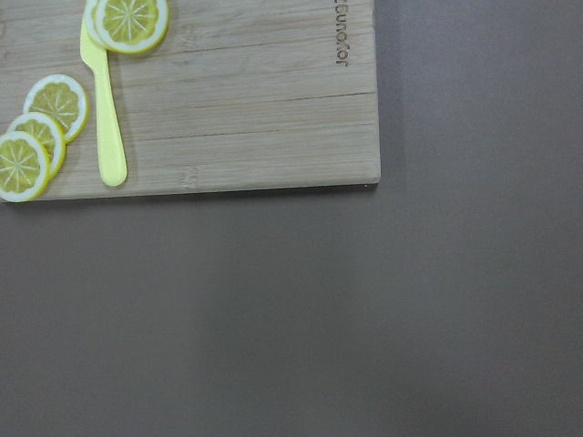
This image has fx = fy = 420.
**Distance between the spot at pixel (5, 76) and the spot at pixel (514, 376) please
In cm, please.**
46.5

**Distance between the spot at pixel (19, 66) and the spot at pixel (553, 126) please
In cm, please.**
42.4

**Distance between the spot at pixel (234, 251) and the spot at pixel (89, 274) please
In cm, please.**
12.7

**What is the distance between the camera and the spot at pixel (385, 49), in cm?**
32.1

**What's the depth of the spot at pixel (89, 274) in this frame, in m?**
0.351

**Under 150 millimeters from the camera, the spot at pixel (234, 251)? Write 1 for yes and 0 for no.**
0

